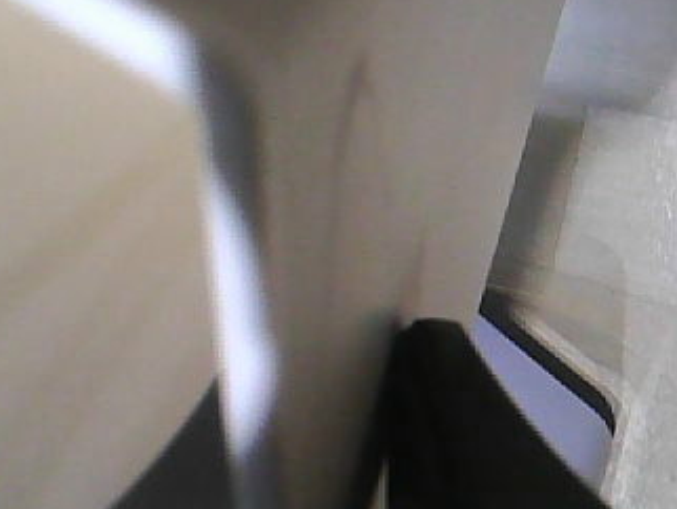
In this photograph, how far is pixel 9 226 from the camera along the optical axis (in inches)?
13.04

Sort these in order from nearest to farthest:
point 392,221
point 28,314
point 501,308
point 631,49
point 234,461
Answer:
point 234,461 → point 392,221 → point 28,314 → point 631,49 → point 501,308

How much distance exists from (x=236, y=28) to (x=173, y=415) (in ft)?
0.947

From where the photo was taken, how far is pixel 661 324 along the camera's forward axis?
75.9cm

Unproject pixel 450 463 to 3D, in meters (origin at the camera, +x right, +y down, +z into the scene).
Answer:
(0.009, 0.017, 0.089)

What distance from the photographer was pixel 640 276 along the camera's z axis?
75.2 cm

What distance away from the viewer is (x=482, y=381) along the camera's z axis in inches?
4.01

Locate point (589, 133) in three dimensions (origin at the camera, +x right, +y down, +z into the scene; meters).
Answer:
(0.177, -0.085, 0.725)

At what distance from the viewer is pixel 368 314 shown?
0.376 feet

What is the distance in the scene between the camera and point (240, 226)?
2.92 inches

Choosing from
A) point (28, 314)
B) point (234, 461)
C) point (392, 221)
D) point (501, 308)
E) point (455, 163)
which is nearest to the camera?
point (234, 461)

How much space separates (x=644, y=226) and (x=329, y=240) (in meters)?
0.678

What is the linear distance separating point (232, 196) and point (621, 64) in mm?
667

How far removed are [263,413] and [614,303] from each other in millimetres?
717

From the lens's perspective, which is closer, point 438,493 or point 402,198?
point 438,493

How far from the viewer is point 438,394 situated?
0.099m

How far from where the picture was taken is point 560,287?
2.584ft

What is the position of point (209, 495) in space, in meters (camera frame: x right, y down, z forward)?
(-0.010, 0.018, 0.083)

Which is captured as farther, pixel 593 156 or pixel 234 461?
pixel 593 156

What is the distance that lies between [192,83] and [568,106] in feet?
2.242

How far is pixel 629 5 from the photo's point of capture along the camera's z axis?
26.73 inches

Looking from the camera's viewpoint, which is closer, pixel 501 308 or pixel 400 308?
pixel 400 308
